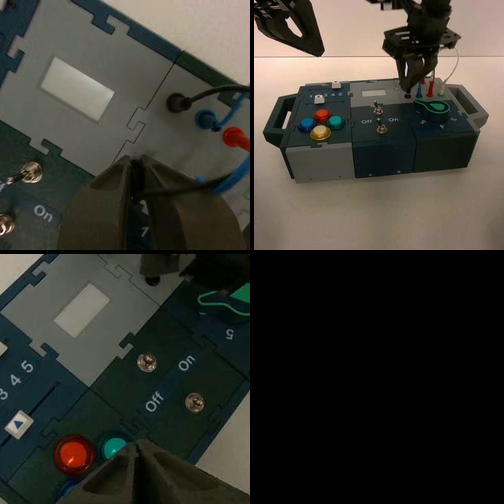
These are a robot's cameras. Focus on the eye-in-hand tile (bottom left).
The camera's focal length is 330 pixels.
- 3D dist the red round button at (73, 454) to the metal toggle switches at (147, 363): 4 inches
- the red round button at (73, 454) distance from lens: 10 inches
